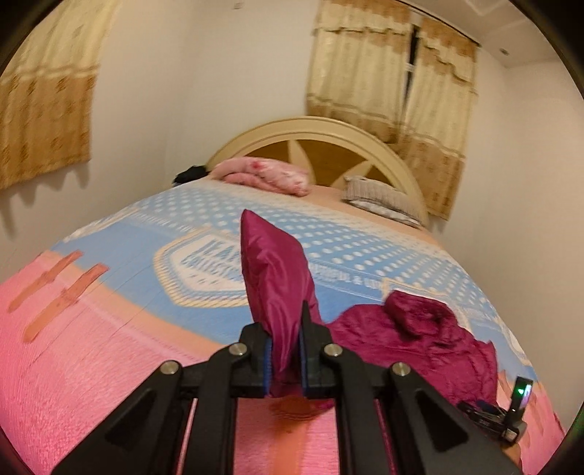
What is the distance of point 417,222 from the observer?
1291mm

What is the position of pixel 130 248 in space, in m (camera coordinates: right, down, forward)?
(-0.385, -0.003, 0.462)

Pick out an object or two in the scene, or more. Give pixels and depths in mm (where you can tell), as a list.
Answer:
- cream headboard (314,128): 1439 mm
- green light (521,391)
- folded pink quilt (262,175): 1141 mm

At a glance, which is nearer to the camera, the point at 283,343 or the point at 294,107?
the point at 283,343

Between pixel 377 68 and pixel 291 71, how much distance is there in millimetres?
658

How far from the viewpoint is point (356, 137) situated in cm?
141.8

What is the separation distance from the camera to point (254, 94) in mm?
1417

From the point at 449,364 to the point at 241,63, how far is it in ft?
6.871

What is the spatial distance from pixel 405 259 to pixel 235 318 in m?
0.699

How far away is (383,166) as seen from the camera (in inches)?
57.90

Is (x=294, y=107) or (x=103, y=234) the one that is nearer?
(x=103, y=234)

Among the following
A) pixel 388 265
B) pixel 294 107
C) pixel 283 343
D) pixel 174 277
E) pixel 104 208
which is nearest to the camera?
pixel 283 343

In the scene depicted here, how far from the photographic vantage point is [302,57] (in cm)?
124.5

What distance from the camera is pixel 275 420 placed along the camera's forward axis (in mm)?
226

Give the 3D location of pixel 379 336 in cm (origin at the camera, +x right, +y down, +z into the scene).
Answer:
(17.4, 16.2, 37.0)

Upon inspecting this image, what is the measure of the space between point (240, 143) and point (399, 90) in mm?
1293

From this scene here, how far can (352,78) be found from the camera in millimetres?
1262

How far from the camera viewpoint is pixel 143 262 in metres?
0.431
